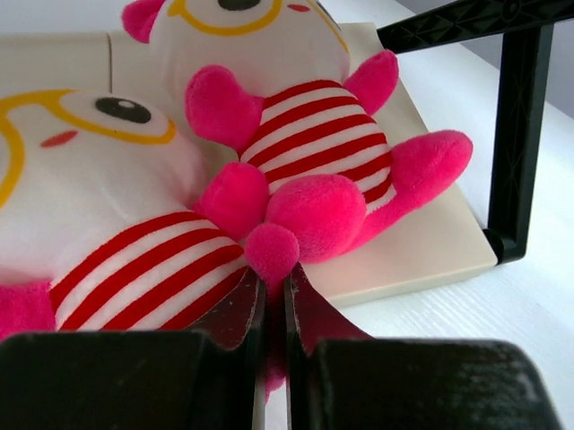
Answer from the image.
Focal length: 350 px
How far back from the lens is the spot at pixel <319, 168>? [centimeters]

Somewhere near 16.8 cm.

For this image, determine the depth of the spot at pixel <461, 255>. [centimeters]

Estimated at 22.0 cm.

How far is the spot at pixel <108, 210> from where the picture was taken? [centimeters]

It's roughly 13.2 cm from the lens.

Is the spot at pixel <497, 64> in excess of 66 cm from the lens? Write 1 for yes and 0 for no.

0

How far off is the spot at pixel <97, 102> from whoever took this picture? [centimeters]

That's 15.9 cm.

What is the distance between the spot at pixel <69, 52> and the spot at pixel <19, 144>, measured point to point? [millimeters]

That's roughly 172 mm.

